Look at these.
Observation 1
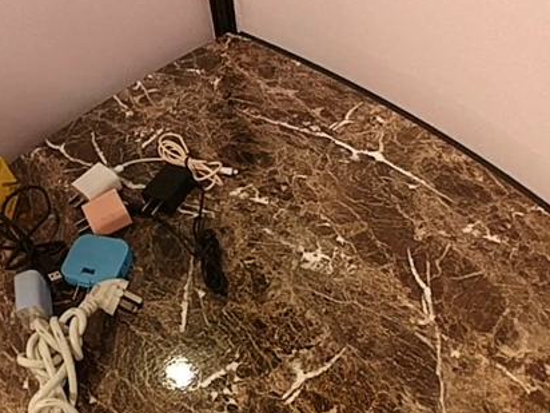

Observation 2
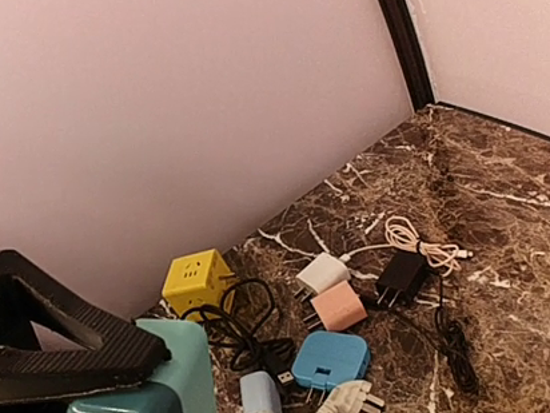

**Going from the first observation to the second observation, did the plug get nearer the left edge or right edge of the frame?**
right edge

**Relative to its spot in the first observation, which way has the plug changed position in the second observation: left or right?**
right

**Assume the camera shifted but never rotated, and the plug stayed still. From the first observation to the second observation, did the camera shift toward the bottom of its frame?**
no

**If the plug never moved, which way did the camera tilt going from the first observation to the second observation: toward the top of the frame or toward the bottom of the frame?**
toward the top of the frame

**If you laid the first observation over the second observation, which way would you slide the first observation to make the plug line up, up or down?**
down

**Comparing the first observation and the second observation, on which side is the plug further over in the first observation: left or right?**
left

